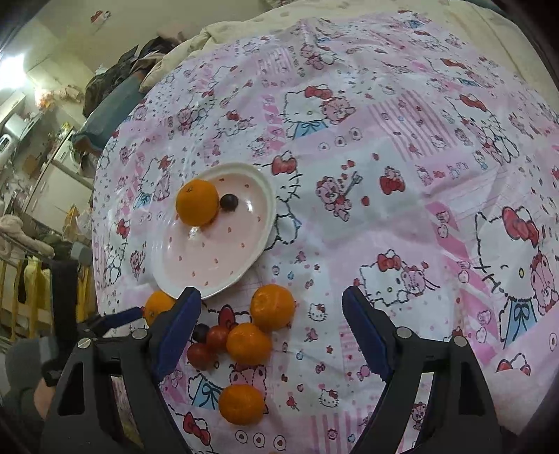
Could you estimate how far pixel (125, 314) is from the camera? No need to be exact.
Roughly 21 cm.
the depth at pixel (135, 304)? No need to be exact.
Roughly 27 cm.
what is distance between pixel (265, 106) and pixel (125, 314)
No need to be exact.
Roughly 41 cm.
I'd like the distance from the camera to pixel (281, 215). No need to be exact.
Roughly 25 cm.
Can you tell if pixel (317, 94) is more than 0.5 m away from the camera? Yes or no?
No.
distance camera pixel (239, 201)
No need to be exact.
Roughly 29 cm.
